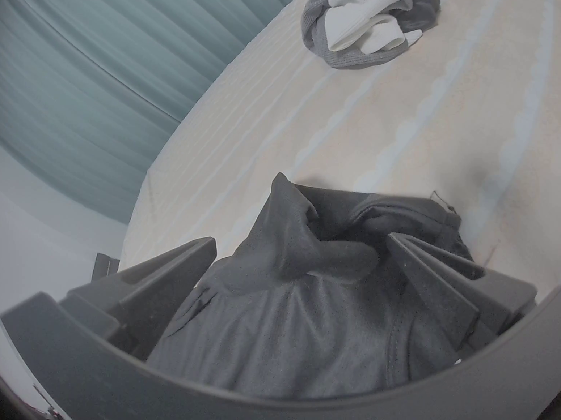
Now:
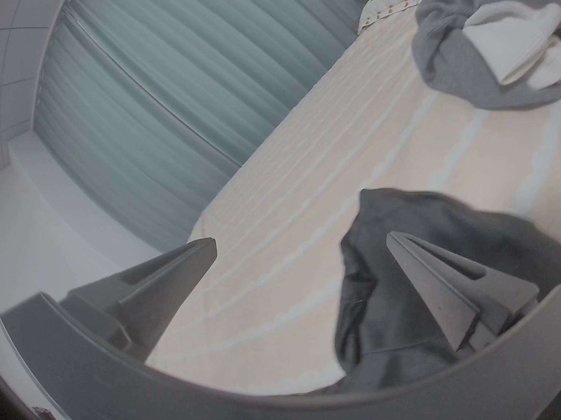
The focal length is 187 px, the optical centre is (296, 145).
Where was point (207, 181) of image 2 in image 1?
[150, 141]
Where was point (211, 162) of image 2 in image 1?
[152, 121]
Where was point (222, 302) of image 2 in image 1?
[166, 227]
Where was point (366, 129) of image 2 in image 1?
[267, 83]
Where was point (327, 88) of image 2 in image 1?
[256, 46]
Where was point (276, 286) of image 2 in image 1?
[199, 198]
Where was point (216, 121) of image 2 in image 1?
[155, 79]
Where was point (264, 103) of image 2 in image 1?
[202, 60]
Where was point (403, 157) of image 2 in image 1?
[279, 101]
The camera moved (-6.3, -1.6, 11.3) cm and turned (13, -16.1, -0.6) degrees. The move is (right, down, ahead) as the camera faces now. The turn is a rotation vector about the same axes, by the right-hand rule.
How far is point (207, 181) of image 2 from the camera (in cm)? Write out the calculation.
Match in image 1: (150, 141)
Lens distortion: too large to triangulate
Depth ≈ 149.2 cm
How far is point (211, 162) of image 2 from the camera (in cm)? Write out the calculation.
Match in image 1: (152, 121)
Lens distortion: too large to triangulate
Depth ≈ 142.8 cm
